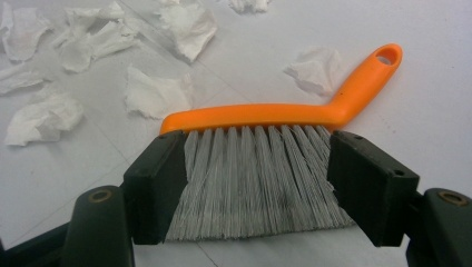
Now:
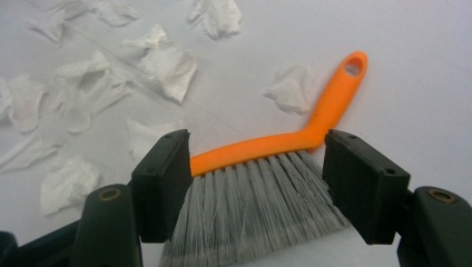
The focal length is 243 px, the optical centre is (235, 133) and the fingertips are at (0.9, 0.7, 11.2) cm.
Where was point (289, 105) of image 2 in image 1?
[311, 82]
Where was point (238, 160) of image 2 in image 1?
[246, 123]
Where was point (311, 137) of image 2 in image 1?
[334, 113]
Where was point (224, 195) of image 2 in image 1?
[222, 156]
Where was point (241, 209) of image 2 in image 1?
[239, 175]
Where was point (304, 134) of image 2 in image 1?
[326, 109]
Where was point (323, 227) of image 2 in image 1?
[336, 215]
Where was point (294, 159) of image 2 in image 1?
[311, 134]
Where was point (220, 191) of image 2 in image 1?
[218, 152]
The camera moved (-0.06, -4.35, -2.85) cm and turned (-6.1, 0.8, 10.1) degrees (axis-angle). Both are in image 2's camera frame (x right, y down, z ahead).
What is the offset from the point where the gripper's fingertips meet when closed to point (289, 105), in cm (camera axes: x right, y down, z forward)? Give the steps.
In image 1: (311, 82)
Lens distortion: small
Without the rotation = (311, 82) rotated by (6.1, -0.8, -10.1) degrees = (297, 42)
Disparity in y = 42 - 105 = -63 px
Pixels from centre = 42 - 133 = -91 px
Depth = (focal length · move down - pixels from centre · move ahead) / disparity = (243 · (-4.35) - (-91) · (-2.85)) / (-63) = (-1057.05 - 259.35) / (-63) = -1316.4 / (-63) = 20.9 cm
Right of the camera = (x - centre x) · depth / focal length = (289 - 235) · 20.9 / 243 = 4.6 cm
Down from the camera = (y - centre y) · depth / focal length = (105 - 133) · 20.9 / 243 = -2.4 cm
From the fingertips = (right, down, depth) - fingertips = (4.6, -2.4, 20.9) - (0.9, 0.7, 11.2) = (3.7, -3.1, 9.7) cm
Between the fingers? no
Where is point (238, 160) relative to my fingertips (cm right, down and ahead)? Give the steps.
In image 1: (246, 123)
Lens distortion: small
Without the rotation = (246, 123) rotated by (6.1, -0.8, -10.1) degrees = (238, 96)
Disparity in y = 96 - 160 = -64 px
Pixels from centre = 96 - 133 = -37 px
Depth = (focal length · move down - pixels from centre · move ahead) / disparity = (243 · (-4.35) - (-37) · (-2.85)) / (-64) = (-1057.05 - 105.45) / (-64) = -1162.5 / (-64) = 18.2 cm
Right of the camera = (x - centre x) · depth / focal length = (238 - 235) · 18.2 / 243 = 0.2 cm
Down from the camera = (y - centre y) · depth / focal length = (160 - 133) · 18.2 / 243 = 2.0 cm
From the fingertips = (right, down, depth) - fingertips = (0.2, 2.0, 18.2) - (0.9, 0.7, 11.2) = (-0.7, 1.3, 7.0) cm
Between the fingers? no
